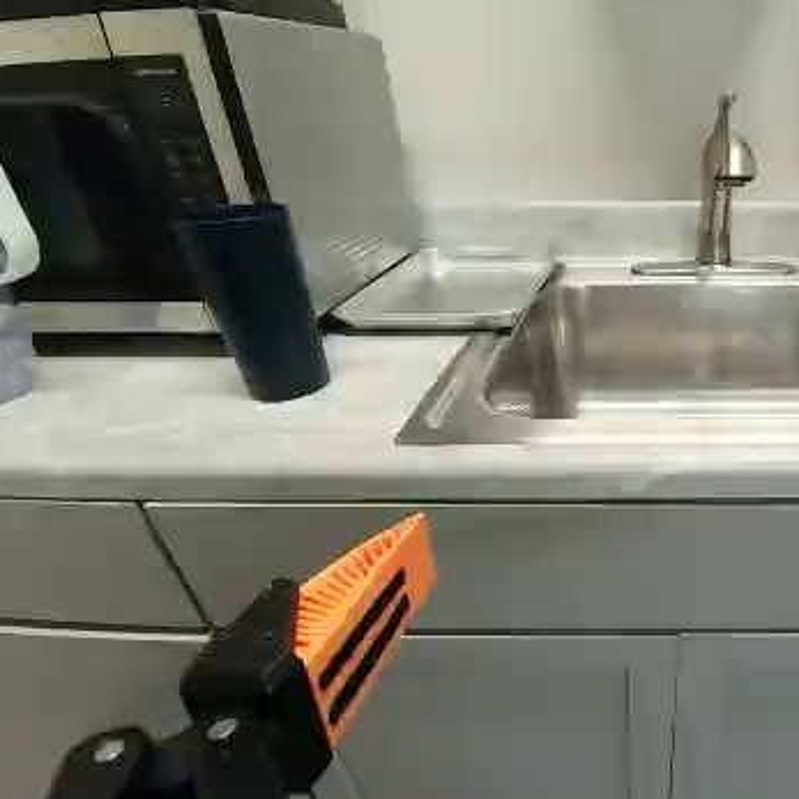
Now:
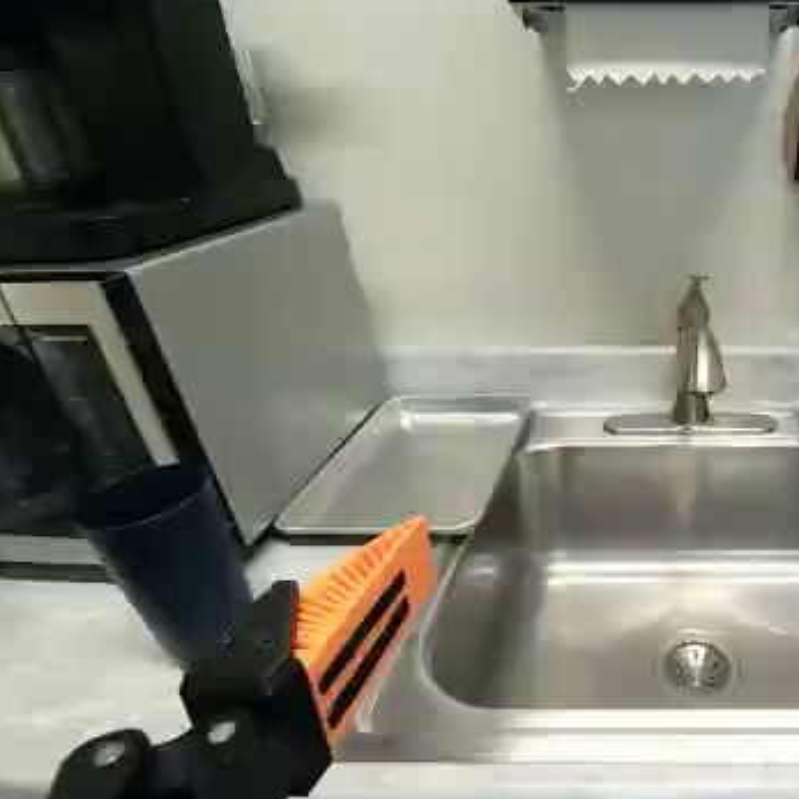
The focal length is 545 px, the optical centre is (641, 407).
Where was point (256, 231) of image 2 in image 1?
[315, 28]
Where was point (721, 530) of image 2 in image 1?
[743, 369]
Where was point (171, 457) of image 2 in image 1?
[246, 198]
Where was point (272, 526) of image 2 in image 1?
[331, 314]
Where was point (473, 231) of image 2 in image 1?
[507, 78]
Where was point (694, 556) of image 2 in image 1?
[716, 394]
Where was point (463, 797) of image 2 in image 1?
[529, 468]
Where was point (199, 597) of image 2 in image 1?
[278, 316]
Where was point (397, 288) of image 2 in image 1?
[433, 139]
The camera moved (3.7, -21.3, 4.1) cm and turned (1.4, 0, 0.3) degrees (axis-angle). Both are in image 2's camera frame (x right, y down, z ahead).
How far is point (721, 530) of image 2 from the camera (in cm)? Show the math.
Same point in image 1: (743, 369)
Lens distortion: small
Without the rotation = (743, 369) rotated by (-1.4, 0, -0.3) degrees = (743, 382)
Disparity in y = 382 - 530 = -148 px
Pixels from centre = 382 - 407 = -25 px
Depth = (focal length * move down - pixels from centre * move ahead) / disparity = (545 * (-21.3) - (-25) * 4.1) / (-148) = (-11608.5 - (-102.5)) / (-148) = -11506 / (-148) = 77.7 cm
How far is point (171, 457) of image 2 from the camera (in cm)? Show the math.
Same point in image 1: (246, 198)
Lens distortion: small
Without the rotation = (246, 198) rotated by (-1.4, 0, -0.3) degrees = (248, 215)
Disparity in y = 215 - 457 = -242 px
Pixels from centre = 215 - 407 = -192 px
Depth = (focal length * move down - pixels from centre * move ahead) / disparity = (545 * (-21.3) - (-192) * 4.1) / (-242) = (-11608.5 - (-787.2)) / (-242) = -10821.3 / (-242) = 44.7 cm
